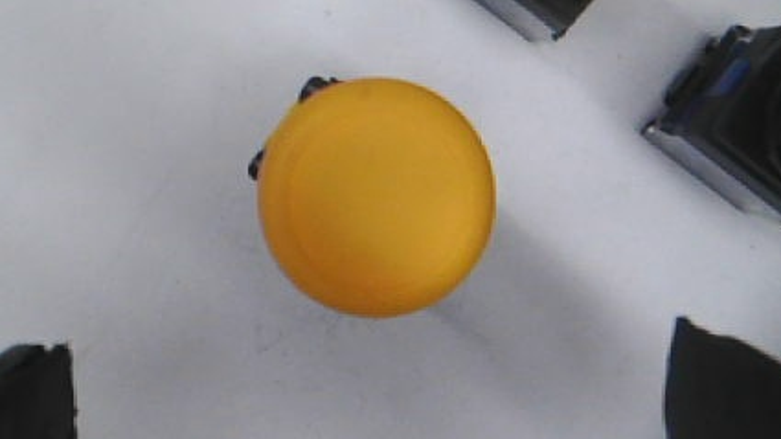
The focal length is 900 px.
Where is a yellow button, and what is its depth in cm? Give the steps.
Pixel: (373, 179)
Edge pixels: (375, 79), (375, 315)
Size in pixels = 315 - 79 = 236 px
Real size ≈ 3.7 cm
Depth = focal length × real size / size in pixels = 900 × 3.7 / 236 = 14.1 cm
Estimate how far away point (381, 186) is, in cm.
14.1
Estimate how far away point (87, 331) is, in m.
0.22
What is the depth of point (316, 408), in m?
0.22
